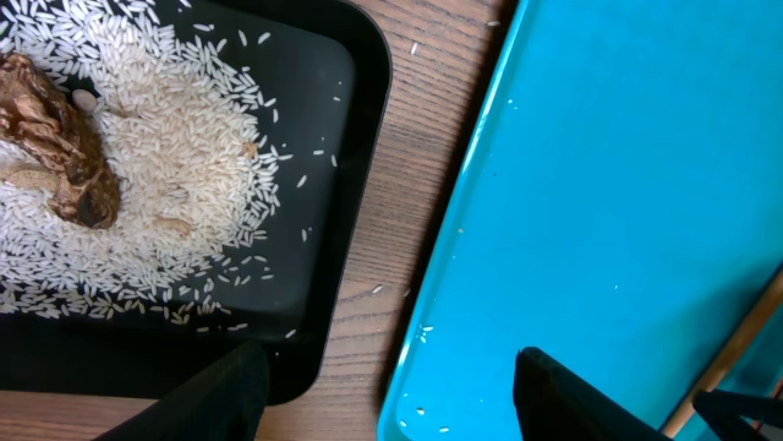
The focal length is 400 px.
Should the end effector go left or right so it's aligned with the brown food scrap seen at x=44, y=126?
Left
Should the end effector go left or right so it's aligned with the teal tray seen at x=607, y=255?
Right
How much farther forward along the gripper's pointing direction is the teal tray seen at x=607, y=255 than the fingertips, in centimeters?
~14.6 cm
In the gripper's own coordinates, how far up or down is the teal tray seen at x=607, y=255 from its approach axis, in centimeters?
Down 5.7 cm
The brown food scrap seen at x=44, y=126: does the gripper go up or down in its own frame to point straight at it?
Up
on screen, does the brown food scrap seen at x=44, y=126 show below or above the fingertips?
Above
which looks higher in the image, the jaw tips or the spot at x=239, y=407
The jaw tips
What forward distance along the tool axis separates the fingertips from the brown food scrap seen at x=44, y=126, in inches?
~3.3 in
